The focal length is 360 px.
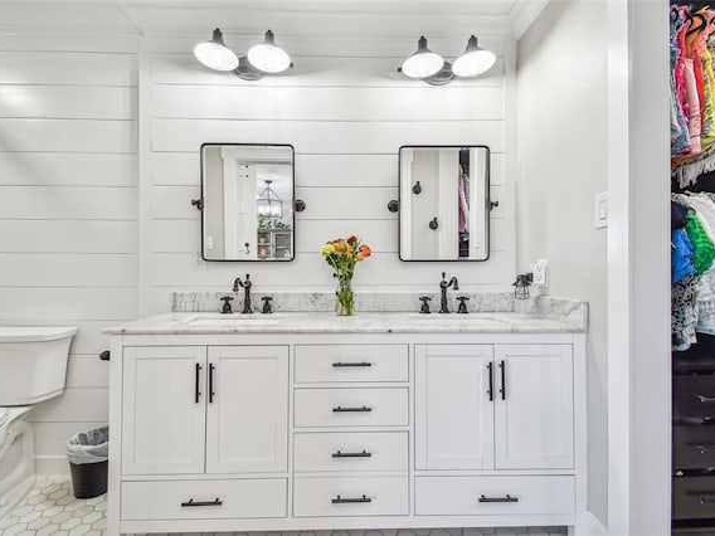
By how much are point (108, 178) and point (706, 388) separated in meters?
2.85

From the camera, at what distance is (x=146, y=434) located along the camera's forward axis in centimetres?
137

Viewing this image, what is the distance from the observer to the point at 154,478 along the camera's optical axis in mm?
1378

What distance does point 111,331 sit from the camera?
4.48 feet

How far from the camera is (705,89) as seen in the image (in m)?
1.25

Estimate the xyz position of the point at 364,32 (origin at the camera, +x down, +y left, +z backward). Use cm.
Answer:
(-127, -4, -195)

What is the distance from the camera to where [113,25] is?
6.28 ft

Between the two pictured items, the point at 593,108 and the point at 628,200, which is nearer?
the point at 628,200

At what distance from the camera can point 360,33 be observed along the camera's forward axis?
1952mm

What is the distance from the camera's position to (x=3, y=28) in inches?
74.4

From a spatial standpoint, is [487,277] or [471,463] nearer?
[471,463]

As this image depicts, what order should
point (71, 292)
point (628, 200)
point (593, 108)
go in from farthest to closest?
point (71, 292) > point (593, 108) > point (628, 200)

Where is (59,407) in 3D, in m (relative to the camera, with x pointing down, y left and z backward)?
(0.75, 1.61, -1.91)

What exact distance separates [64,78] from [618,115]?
264 cm

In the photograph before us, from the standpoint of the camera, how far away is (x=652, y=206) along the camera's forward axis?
46.6 inches

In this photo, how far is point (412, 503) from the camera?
1421 millimetres

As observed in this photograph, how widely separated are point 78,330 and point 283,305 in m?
1.12

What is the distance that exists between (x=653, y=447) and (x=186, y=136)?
2.40 meters

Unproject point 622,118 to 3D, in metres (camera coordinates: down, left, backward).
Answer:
(-0.49, -0.87, -1.21)

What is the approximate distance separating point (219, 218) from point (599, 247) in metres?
1.77

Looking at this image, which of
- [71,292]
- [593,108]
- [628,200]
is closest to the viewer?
[628,200]

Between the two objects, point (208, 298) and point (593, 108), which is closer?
point (593, 108)

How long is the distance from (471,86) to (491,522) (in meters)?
2.09
